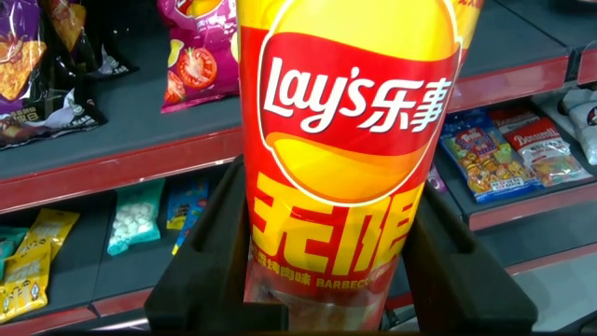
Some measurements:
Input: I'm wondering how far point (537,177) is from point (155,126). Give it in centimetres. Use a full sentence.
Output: distance from point (155,126) to point (537,177) is roughly 84.8 cm
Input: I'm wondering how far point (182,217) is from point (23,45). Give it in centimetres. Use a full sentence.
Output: distance from point (23,45) to point (182,217) is roughly 47.9 cm
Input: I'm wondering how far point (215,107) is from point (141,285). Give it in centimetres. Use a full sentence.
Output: distance from point (141,285) to point (215,107) is roughly 52.5 cm
